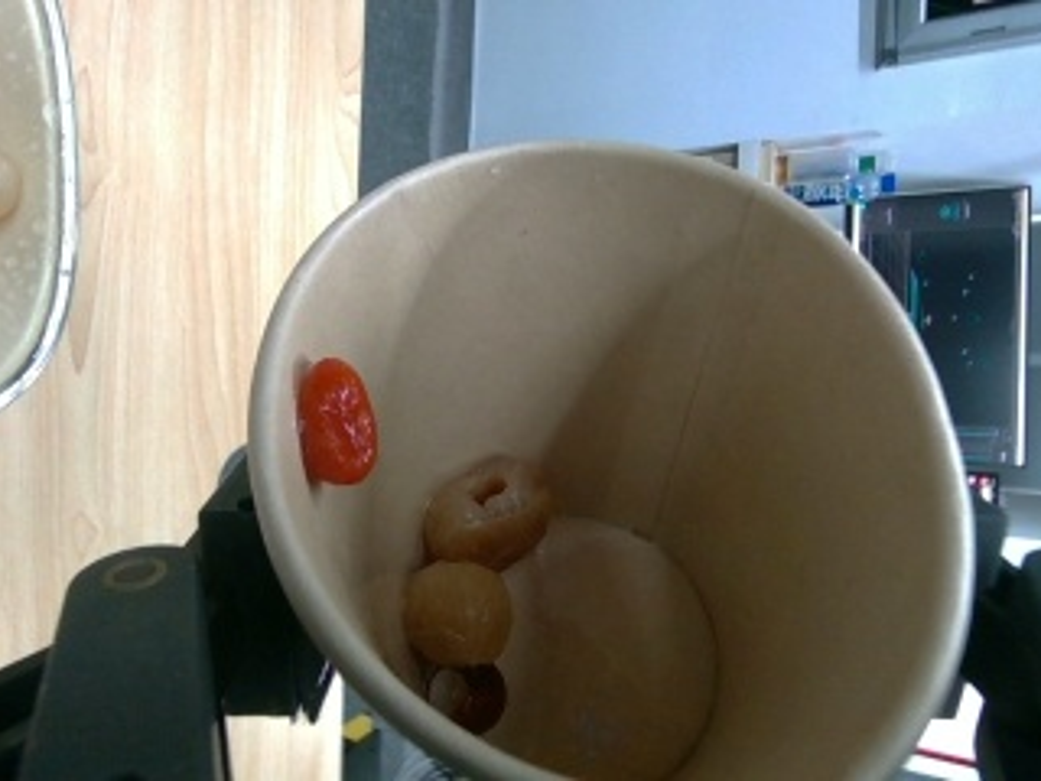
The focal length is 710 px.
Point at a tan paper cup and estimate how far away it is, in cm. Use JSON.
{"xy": [596, 314], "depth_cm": 12.0}
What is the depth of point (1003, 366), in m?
1.45
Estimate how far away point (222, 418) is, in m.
0.38
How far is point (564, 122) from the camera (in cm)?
150.6
